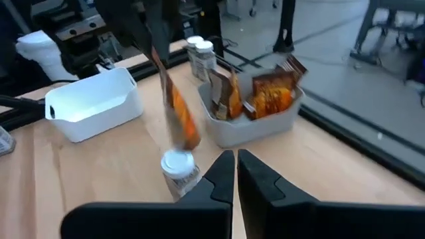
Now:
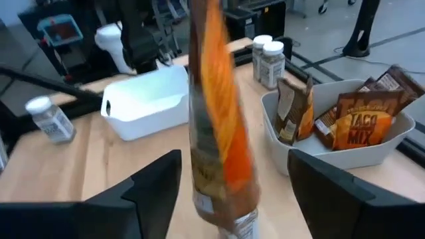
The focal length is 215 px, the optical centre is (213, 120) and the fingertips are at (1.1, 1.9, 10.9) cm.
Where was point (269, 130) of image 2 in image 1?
[206, 113]
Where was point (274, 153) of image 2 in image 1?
[213, 130]
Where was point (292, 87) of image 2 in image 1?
[218, 76]
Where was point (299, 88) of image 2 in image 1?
[223, 75]
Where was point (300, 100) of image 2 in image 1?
[226, 85]
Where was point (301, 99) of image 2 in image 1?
[226, 84]
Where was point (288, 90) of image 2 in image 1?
[216, 79]
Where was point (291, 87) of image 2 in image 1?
[218, 75]
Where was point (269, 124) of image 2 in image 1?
[205, 108]
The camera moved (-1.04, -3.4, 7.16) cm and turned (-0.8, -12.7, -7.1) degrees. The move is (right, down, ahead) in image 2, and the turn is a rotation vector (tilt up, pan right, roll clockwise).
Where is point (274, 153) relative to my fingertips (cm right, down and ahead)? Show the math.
Match in image 1: (213, 130)
Lens distortion: small
Without the rotation = (213, 130) rotated by (0.8, 12.7, 7.1) degrees = (260, 130)
Disparity in y = 130 - 153 = -23 px
Pixels from centre = 130 - 120 = 10 px
Depth = (focal length * move down - pixels from centre * move ahead) / disparity = (215 * (-3.4) - 10 * 7.16) / (-23) = (-731 - 71.6) / (-23) = -802.6 / (-23) = 34.9 cm
Right of the camera = (x - centre x) * depth / focal length = (274 - 213) * 34.9 / 215 = 9.9 cm
Down from the camera = (y - centre y) * depth / focal length = (153 - 120) * 34.9 / 215 = 5.4 cm
From the fingertips = (right, down, depth) - fingertips = (9.9, 5.4, 34.9) - (1.1, 1.9, 10.9) = (8.8, 3.5, 24.0) cm
If I closed now, would that point be between the fingertips? no
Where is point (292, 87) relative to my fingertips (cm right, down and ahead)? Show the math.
Match in image 1: (218, 76)
Lens distortion: small, but the point shifts too little to triangulate reliably
Depth by eye: about 33.9 cm
Right of the camera = (x - centre x) * depth / focal length = (292 - 213) * 33.9 / 215 = 12.5 cm
Down from the camera = (y - centre y) * depth / focal length = (87 - 120) * 33.9 / 215 = -5.2 cm
From the fingertips = (right, down, depth) - fingertips = (12.5, -5.2, 33.9) - (1.1, 1.9, 10.9) = (11.4, -7.1, 23.0) cm
If I closed now, would that point be between the fingertips? no
